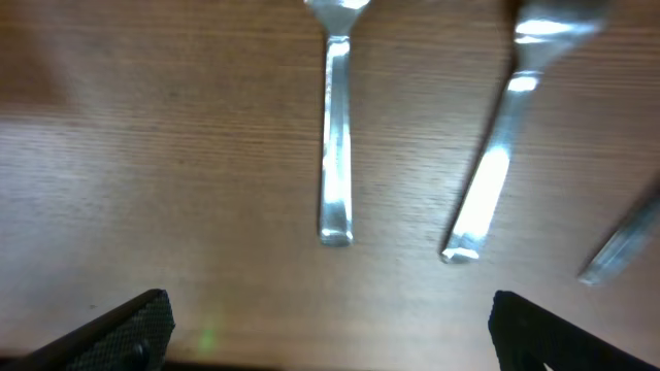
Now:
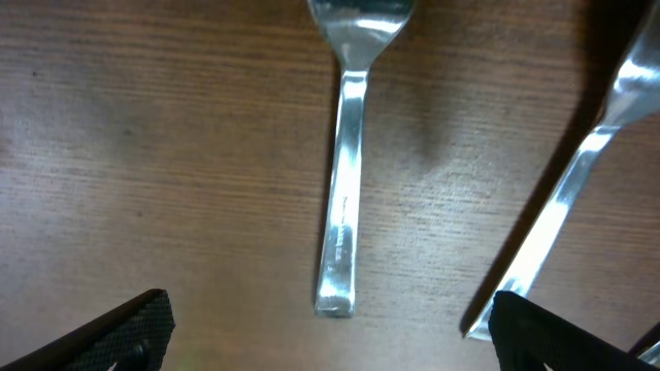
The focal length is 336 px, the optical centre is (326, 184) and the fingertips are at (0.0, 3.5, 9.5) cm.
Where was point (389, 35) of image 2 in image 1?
[360, 9]
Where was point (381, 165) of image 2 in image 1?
[364, 112]
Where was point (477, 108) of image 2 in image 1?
[433, 63]
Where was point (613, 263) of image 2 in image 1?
[556, 188]
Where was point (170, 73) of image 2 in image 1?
[205, 46]
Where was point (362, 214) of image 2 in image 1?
[353, 153]
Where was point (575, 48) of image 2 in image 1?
[500, 11]
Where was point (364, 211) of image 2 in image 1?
[354, 151]
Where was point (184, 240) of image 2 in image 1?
[214, 182]
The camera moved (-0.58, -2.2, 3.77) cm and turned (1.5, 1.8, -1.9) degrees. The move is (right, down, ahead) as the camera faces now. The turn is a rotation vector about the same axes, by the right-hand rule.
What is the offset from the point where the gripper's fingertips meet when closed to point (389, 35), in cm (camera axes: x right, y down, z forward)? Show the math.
Match in image 1: (360, 9)
Lens distortion: small
Corrected for the turn = (360, 9) rotated by (-1.5, -1.8, 1.9) degrees = (355, 22)
Disparity in x = 355 - 389 = -34 px
Pixels from centre = 355 - 326 = 29 px
Depth = (focal length * move right - pixels from centre * move ahead) / disparity = (336 * (-0.58) - 29 * 3.77) / (-34) = (-194.88 - 109.33) / (-34) = -304.21 / (-34) = 8.9 cm
Right of the camera = (x - centre x) * depth / focal length = (389 - 326) * 8.9 / 336 = 1.7 cm
Down from the camera = (y - centre y) * depth / focal length = (35 - 184) * 8.9 / 336 = -3.9 cm
Offset = (right, down, depth) - fingertips = (1.7, -3.9, 8.9) - (0.0, 3.5, 9.5) = (1.7, -7.4, -0.6) cm
If I closed now, would that point be between the fingertips? no
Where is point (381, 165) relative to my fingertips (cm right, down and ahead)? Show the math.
Match in image 1: (364, 112)
Lens distortion: small
Corrected for the turn = (364, 112) rotated by (-1.5, -1.8, 1.9) degrees = (355, 122)
Disparity in y = 122 - 165 = -43 px
Pixels from centre = 122 - 184 = -62 px
Depth = (focal length * move down - pixels from centre * move ahead) / disparity = (336 * (-2.2) - (-62) * 3.77) / (-43) = (-739.2 - (-233.74)) / (-43) = -505.46 / (-43) = 11.8 cm
Right of the camera = (x - centre x) * depth / focal length = (381 - 326) * 11.8 / 336 = 1.9 cm
Down from the camera = (y - centre y) * depth / focal length = (165 - 184) * 11.8 / 336 = -0.7 cm
Offset = (right, down, depth) - fingertips = (1.9, -0.7, 11.8) - (0.0, 3.5, 9.5) = (1.9, -4.2, 2.3) cm
If I closed now, would that point be between the fingertips? no
